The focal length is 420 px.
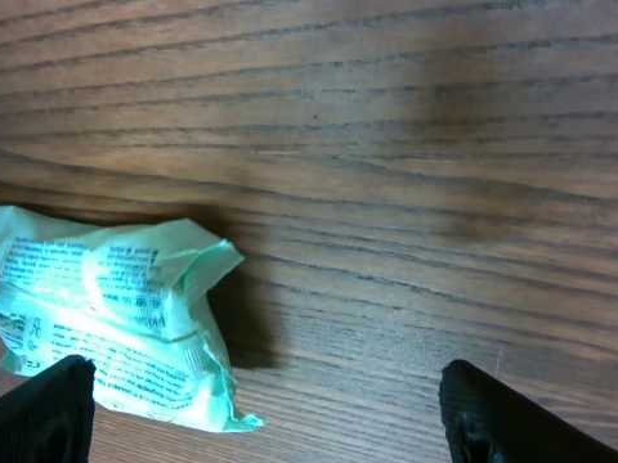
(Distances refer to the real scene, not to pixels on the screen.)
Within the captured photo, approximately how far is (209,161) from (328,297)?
5.9cm

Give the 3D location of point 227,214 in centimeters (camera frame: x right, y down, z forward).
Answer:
(-2.7, -0.6, 13.4)

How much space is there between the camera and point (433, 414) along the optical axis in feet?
0.49

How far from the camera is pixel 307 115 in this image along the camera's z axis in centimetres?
11.7

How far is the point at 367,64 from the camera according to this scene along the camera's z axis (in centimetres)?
10.9

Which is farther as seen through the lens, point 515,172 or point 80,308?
point 80,308

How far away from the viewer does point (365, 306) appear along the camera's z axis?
13.7cm

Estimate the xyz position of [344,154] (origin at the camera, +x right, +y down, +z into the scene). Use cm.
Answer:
(1.0, -2.2, 11.9)

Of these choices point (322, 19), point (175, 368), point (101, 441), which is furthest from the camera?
point (101, 441)

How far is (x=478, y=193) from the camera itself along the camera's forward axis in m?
0.12

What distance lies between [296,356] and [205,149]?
3.14 inches

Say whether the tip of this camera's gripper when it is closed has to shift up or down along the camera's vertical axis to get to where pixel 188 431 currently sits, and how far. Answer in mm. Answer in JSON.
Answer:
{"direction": "down", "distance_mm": 55}

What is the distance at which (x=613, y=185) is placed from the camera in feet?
0.36

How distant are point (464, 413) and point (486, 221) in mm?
52

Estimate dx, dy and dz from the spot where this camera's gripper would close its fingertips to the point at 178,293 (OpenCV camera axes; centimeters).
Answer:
(-3.1, -1.6, 2.7)

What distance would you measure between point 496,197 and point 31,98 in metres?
0.15

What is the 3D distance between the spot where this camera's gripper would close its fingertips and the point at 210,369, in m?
0.04

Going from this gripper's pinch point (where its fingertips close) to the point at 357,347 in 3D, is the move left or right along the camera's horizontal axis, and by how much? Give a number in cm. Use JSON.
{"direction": "right", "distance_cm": 2.4}

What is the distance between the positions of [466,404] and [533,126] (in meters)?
0.07

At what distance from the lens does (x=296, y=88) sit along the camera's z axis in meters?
0.11

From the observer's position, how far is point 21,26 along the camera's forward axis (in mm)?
124

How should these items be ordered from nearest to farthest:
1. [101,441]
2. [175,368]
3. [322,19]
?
[322,19]
[175,368]
[101,441]

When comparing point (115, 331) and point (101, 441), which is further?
point (101, 441)

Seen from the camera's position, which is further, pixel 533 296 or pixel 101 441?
pixel 101 441

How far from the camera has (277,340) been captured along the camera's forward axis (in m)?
0.15

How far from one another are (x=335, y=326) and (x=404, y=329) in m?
0.02

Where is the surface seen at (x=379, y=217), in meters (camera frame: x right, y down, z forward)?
(0.020, -0.004, 0.124)
